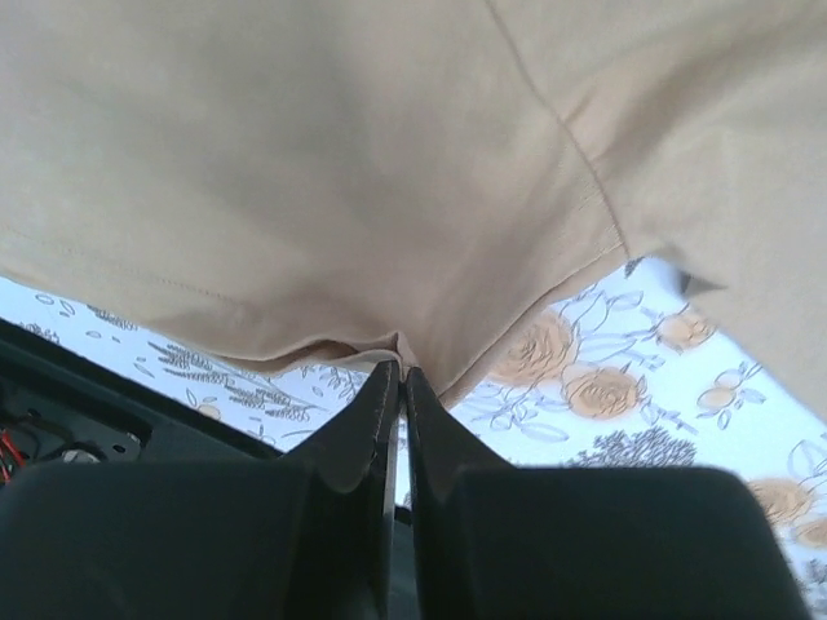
Give the horizontal offset in the image from the fingertips to the tan cloth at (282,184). Roughly is fine. Left by 0.04 m
How far forward until the jaws are level with the tan cloth? Roughly is fine. Approx. 0.05 m
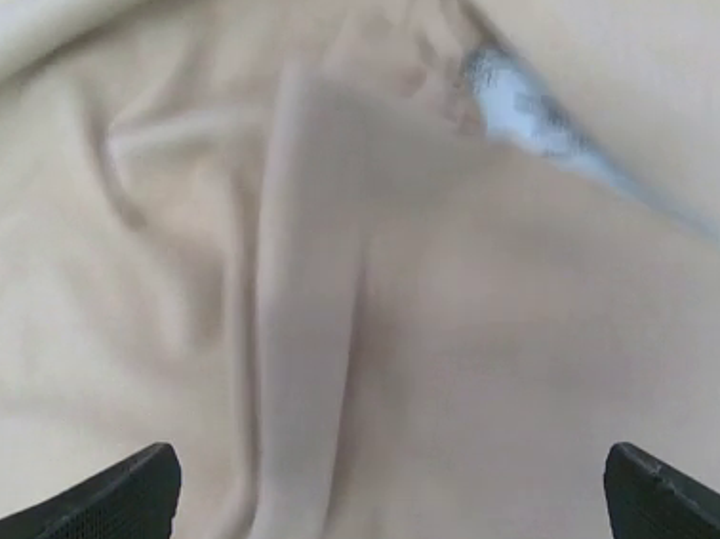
Give the horizontal offset in the image from the fingertips to the tan cloth at (63,263). Roughly is fine. Left by 0.10 m
How far forward until the jaws are level with the tan cloth at (63,263)? Roughly is fine. Approx. 0.08 m
